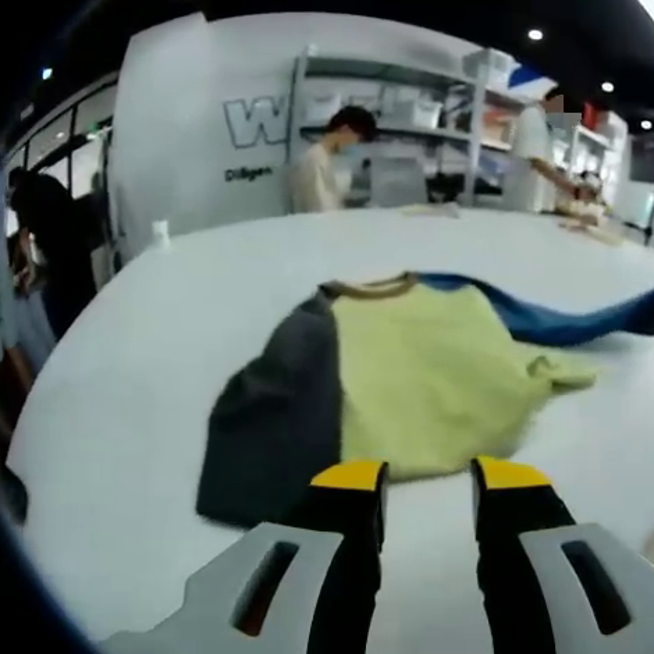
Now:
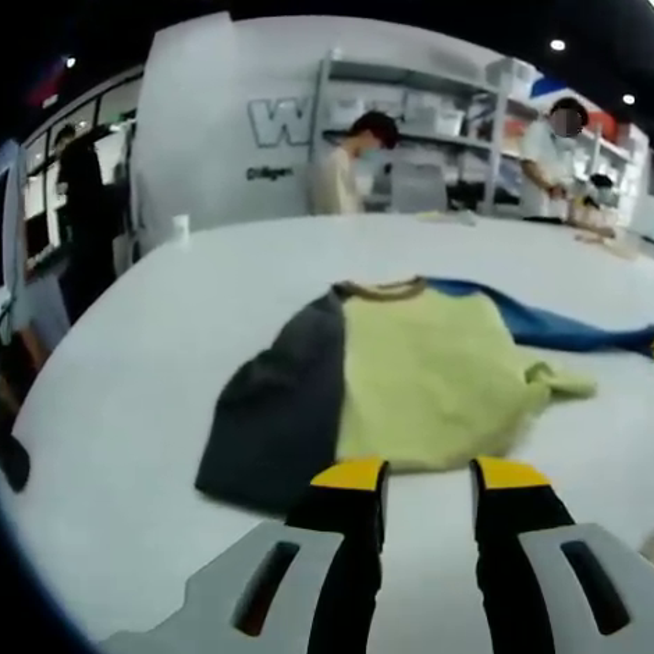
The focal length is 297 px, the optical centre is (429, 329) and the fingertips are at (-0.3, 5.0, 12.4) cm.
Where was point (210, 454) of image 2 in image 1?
[208, 474]
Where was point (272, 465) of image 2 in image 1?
[273, 481]
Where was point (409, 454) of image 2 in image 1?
[414, 458]
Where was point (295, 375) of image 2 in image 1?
[290, 383]
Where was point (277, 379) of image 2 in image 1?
[272, 389]
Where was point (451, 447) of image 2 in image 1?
[457, 448]
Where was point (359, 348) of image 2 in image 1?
[353, 350]
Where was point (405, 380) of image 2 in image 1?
[404, 381]
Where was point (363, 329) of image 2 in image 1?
[356, 329]
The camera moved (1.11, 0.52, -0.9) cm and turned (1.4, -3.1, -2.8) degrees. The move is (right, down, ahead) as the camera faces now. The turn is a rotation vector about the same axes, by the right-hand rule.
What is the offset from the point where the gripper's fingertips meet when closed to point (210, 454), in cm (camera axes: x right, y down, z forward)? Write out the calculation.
Match in image 1: (208, 474)
Lens distortion: too large to triangulate
Estimated depth ~ 16.8 cm
Right of the camera ~ -16.9 cm
Down from the camera ~ 9.7 cm
Offset = (right, down, depth) - fingertips = (-16.9, 9.7, 16.8) - (-0.3, 5.0, 12.4) = (-16.6, 4.7, 4.4) cm
Between the fingers? no
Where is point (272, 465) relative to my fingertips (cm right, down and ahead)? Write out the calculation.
Match in image 1: (273, 481)
Lens distortion: too large to triangulate
Estimated depth ~ 17.2 cm
Right of the camera ~ -11.1 cm
Down from the camera ~ 9.6 cm
Offset = (right, down, depth) - fingertips = (-11.1, 9.6, 17.2) - (-0.3, 5.0, 12.4) = (-10.8, 4.6, 4.8) cm
Between the fingers? no
